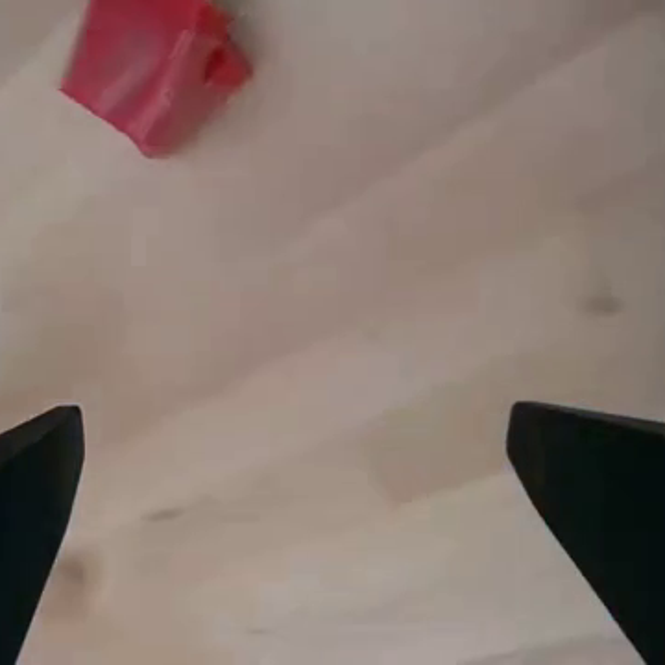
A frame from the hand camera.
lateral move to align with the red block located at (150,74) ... Left 47 mm
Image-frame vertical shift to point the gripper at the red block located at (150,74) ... Up
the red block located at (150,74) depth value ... 223 mm
